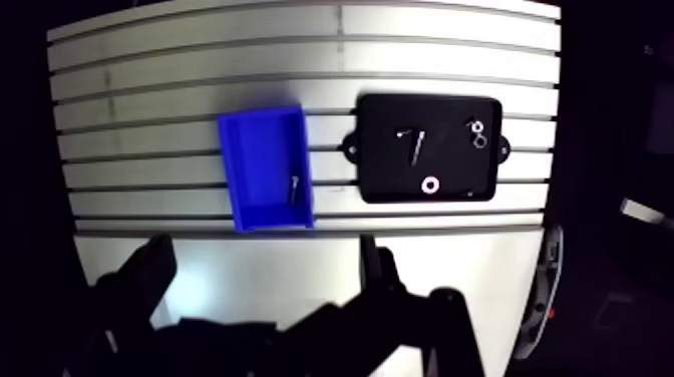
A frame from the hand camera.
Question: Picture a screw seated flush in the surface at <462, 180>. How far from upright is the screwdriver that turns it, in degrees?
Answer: 2°

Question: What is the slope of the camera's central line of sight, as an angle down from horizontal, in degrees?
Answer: 73°

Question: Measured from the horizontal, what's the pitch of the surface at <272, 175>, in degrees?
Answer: 1°

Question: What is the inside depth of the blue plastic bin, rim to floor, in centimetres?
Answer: 7 centimetres

